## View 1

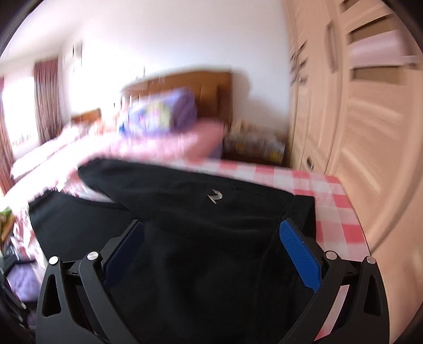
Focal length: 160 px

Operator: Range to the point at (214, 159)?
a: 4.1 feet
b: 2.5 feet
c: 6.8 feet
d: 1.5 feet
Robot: a
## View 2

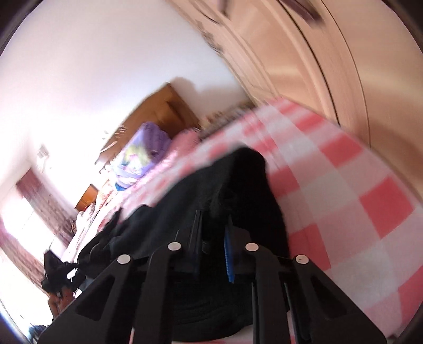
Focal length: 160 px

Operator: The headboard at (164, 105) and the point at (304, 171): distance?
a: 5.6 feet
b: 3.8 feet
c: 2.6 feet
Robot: a
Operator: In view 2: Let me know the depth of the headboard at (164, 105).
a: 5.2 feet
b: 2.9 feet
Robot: a
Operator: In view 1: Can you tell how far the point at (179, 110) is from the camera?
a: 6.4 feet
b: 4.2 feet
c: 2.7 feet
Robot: b
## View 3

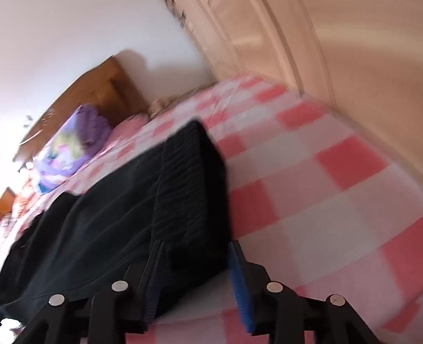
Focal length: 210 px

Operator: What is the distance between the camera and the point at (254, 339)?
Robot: 0.3 feet
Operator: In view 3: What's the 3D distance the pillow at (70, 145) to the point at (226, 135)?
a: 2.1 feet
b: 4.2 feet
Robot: b
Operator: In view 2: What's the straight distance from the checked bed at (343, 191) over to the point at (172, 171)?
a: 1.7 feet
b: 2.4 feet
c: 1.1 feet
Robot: a
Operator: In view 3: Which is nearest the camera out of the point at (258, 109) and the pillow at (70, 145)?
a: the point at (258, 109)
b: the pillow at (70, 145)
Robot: a
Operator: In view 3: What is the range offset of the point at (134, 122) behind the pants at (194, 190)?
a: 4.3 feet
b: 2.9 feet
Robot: a
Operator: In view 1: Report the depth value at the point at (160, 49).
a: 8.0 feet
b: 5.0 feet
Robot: b
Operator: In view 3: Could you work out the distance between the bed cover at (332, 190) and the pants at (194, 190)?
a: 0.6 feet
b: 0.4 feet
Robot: b
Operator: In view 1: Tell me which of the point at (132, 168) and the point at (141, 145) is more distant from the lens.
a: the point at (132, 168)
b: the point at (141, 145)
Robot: b
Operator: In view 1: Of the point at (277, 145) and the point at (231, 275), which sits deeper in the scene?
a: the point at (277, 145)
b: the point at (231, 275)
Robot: a
